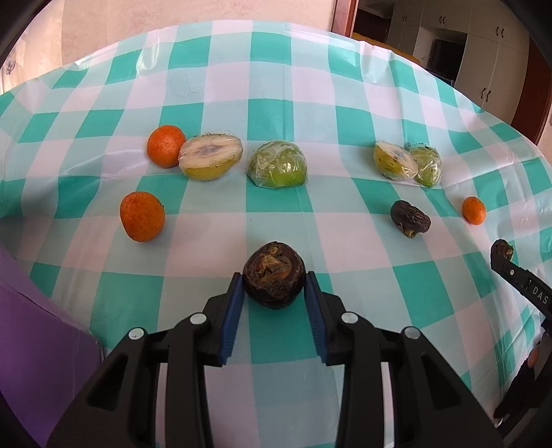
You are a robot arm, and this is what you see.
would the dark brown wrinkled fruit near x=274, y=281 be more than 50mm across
no
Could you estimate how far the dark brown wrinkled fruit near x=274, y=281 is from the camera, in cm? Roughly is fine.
11
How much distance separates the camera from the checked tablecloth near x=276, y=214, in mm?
175
